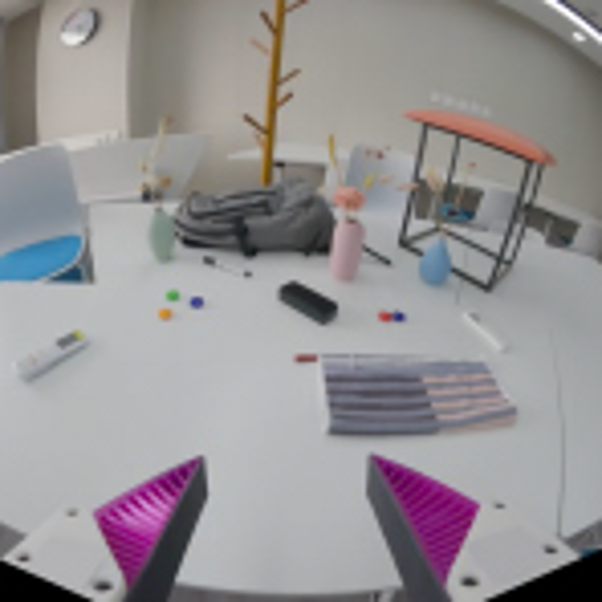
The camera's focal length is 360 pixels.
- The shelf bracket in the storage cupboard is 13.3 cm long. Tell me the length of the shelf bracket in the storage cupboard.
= The shelf bracket is 13.3 cm long.
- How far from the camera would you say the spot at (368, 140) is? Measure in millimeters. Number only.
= 2683
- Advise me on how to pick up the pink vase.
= Grip it gently around the body and keep it upright so the flower stays in and it doesn't tip over.
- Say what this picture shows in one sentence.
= A gripper with magenta ridged fingers faces a white table holding a grey backpack, small vases, a striped cloth and various small items.
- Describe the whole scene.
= A white table in a bright room holds a grey backpack, three coloured vases, a striped cloth, a black case and a few small colourful round objects. A stand with a reddish top and thin dark legs is on the right, and a wooden stand with pegs rises behind the backpack. Chairs and a wall clock are visible in the background.
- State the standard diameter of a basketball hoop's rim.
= 18 inches (about 46 cm)
